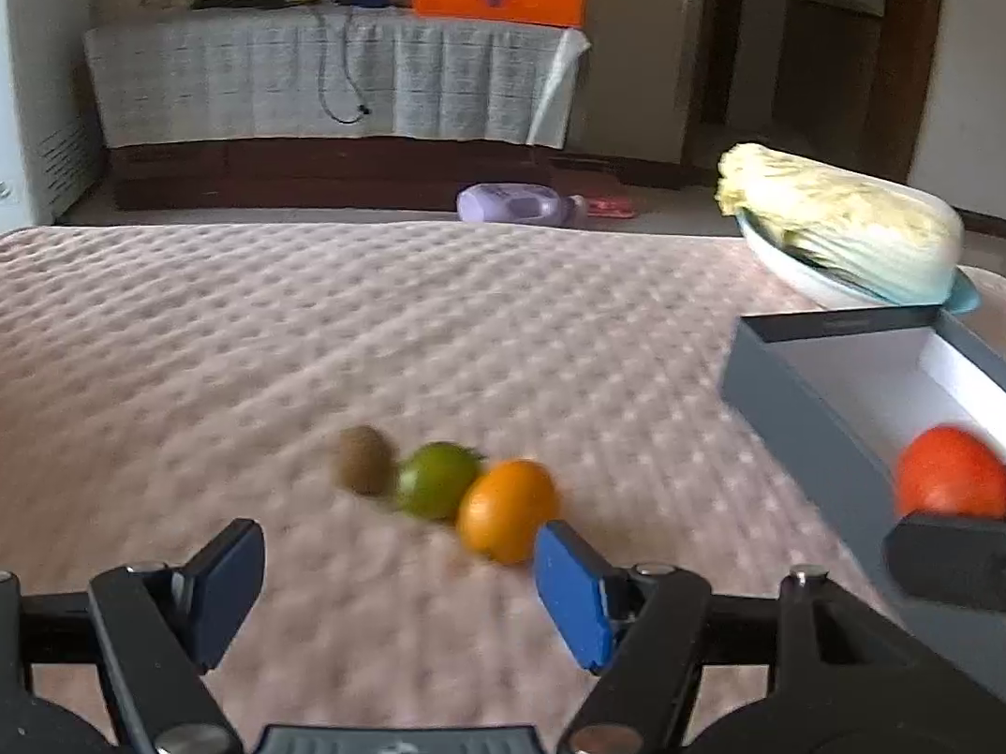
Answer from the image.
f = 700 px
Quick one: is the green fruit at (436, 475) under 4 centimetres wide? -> Yes.
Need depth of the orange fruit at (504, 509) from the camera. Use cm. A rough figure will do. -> 23
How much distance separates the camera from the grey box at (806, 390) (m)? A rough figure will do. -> 0.26
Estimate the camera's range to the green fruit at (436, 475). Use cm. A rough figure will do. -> 24
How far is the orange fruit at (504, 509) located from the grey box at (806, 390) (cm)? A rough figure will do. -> 14
